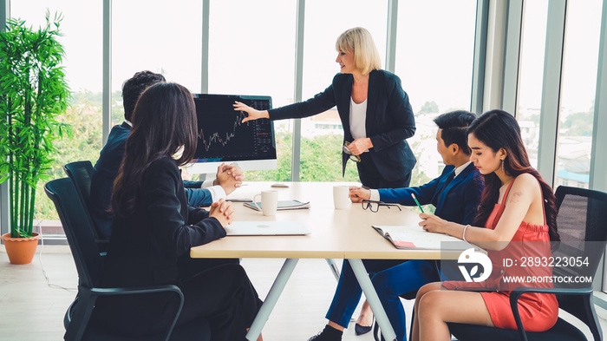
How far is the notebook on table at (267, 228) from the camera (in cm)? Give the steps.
Endpoints: (225, 228), (307, 228)
True span ≈ 29.1 cm
Apparent span = 307 - 225 = 82 px
Focal length ≈ 500 px
Depth = focal length × true span / apparent span = 500 × 29.1 / 82 = 177.4 cm
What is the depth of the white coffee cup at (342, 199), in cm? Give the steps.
Endpoints: (341, 185), (341, 209)
True span ≈ 11.2 cm
Apparent span = 209 - 185 = 24 px
Depth = focal length × true span / apparent span = 500 × 11.2 / 24 = 233.3 cm
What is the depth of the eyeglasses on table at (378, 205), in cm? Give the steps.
Endpoints: (361, 204), (402, 210)
True span ≈ 19.3 cm
Apparent span = √((402 - 361)² + (210 - 204)²) = 41 px
Depth = focal length × true span / apparent span = 500 × 19.3 / 41 = 235.4 cm
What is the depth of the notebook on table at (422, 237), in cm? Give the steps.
Endpoints: (372, 226), (473, 247)
True span ≈ 34.6 cm
Apparent span = √((473 - 372)² + (247 - 226)²) = 103 px
Depth = focal length × true span / apparent span = 500 × 34.6 / 103 = 168.0 cm
